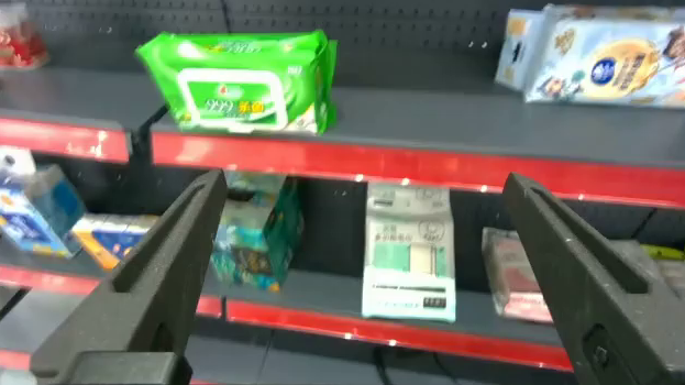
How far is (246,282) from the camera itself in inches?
28.88

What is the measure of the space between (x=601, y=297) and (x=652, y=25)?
477 mm

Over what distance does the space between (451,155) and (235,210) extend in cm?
38.7

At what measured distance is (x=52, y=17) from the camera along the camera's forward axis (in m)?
0.710

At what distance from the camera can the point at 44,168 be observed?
75.6cm

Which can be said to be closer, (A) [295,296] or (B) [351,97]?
(B) [351,97]

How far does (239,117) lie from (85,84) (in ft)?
1.056

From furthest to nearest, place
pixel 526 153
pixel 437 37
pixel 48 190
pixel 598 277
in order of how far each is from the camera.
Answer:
pixel 48 190 → pixel 437 37 → pixel 526 153 → pixel 598 277

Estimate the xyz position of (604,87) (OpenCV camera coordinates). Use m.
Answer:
(0.323, -0.130, 0.446)

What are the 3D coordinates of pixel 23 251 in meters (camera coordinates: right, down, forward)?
(-0.789, 0.146, 0.870)

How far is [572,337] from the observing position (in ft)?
0.303

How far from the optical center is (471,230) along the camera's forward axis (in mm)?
810

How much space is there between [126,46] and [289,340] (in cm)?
81.2

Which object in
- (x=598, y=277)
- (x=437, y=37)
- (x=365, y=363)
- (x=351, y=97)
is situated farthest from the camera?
(x=365, y=363)

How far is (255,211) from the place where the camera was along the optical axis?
0.625 m

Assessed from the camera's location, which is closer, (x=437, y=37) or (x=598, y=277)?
(x=598, y=277)

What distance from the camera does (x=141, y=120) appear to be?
1.536 feet

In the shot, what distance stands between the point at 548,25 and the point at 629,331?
47.1 centimetres

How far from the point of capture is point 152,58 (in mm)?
392

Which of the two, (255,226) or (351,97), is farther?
(255,226)

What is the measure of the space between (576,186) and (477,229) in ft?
1.425

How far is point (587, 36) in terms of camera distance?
418mm

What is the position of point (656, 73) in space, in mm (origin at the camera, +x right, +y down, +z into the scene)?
(370, -140, 427)
